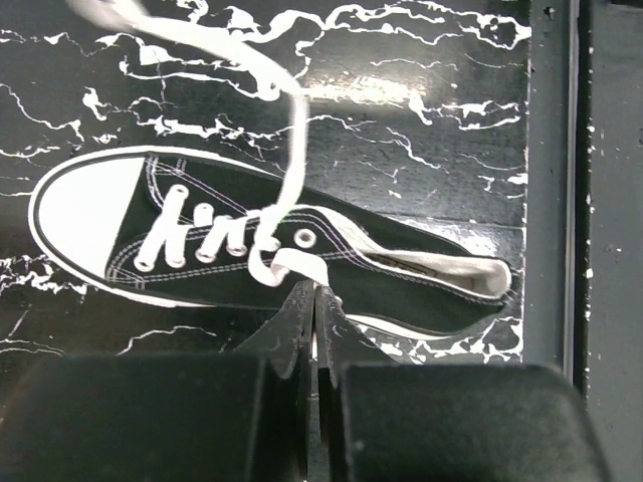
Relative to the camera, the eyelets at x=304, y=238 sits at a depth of 18.4 centimeters.
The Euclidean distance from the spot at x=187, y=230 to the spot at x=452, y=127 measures 18.4 centimeters.
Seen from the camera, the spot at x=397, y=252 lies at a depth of 19.5 centimeters.
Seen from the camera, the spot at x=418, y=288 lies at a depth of 19.8 centimeters.
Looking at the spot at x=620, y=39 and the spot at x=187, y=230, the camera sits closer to the spot at x=187, y=230.
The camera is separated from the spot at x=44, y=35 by 24.7 centimeters.
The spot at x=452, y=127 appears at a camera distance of 26.2 centimeters.
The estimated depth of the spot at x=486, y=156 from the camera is 26.3 centimeters.
